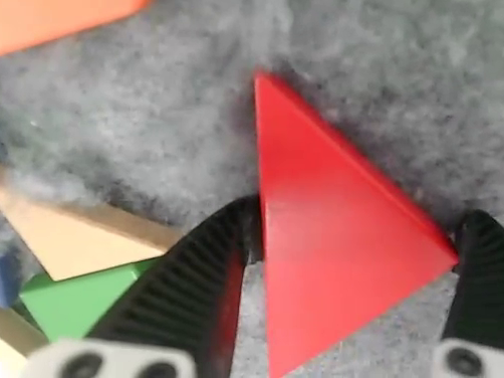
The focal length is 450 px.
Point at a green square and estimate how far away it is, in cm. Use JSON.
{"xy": [67, 307], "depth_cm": 12.4}
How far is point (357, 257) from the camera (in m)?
0.112
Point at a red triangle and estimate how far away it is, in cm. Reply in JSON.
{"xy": [350, 247], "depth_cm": 11.1}
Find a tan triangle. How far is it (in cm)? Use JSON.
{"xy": [76, 241], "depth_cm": 11.5}
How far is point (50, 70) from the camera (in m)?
0.103
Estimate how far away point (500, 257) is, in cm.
9.8
